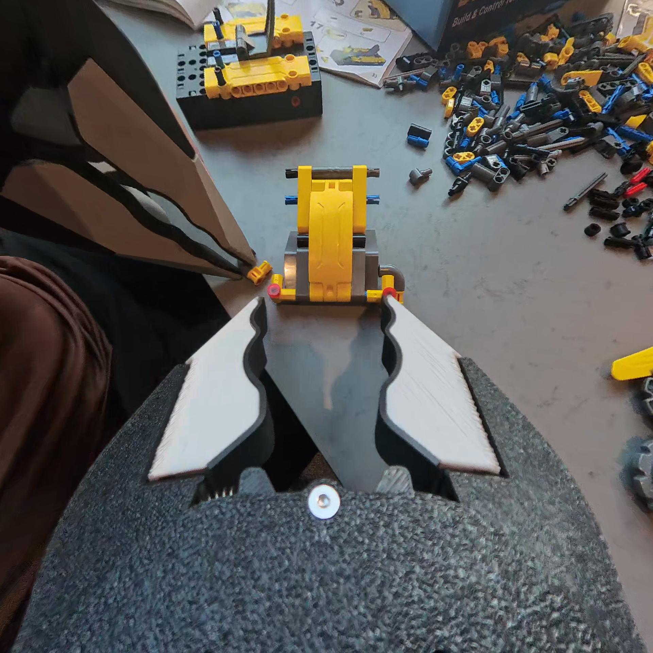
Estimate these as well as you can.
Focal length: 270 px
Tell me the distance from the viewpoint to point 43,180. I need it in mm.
110 millimeters
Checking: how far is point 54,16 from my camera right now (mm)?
88 millimeters
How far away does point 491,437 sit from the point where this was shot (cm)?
6.8 centimeters
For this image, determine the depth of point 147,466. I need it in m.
0.061 meters
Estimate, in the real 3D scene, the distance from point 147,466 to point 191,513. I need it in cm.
1.9 centimeters
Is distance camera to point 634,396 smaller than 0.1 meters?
Nope
